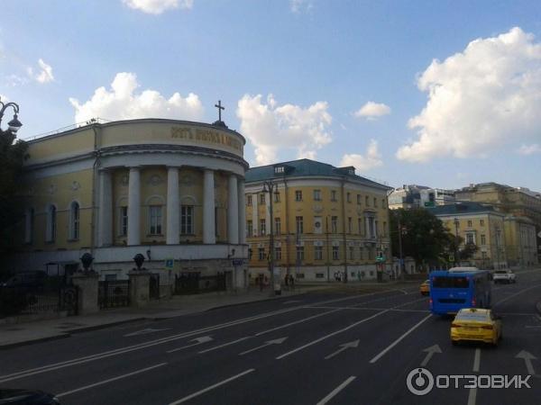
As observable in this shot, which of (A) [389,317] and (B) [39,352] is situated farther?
(A) [389,317]

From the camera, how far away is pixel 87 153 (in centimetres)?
4744

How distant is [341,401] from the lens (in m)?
9.98

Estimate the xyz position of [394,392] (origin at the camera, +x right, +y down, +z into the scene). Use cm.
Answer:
(259, 398, 1070)

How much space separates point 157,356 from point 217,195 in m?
34.8

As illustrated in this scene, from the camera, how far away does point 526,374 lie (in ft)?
40.9

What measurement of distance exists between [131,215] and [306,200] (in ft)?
101

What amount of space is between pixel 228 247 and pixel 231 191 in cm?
611

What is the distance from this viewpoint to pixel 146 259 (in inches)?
1719

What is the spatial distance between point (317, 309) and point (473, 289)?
32.6 feet

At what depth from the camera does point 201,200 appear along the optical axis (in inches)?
1887

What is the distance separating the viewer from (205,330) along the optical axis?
22531 mm

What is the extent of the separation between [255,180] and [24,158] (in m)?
32.6

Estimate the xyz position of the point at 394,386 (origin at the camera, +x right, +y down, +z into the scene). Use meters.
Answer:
(2.72, 4.05, 11.26)

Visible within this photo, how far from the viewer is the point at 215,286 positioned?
44312 millimetres

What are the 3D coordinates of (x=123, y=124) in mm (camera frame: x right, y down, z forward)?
(-13104, -6975, 45875)

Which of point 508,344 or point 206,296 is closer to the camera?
point 508,344

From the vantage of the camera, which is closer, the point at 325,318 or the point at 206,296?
the point at 325,318

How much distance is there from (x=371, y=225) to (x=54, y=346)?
207 feet

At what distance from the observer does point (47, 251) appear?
5081 centimetres

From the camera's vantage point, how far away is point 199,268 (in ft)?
149

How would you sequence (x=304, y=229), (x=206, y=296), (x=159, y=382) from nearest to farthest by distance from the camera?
(x=159, y=382) → (x=206, y=296) → (x=304, y=229)

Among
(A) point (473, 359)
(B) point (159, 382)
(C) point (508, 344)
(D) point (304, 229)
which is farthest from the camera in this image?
(D) point (304, 229)
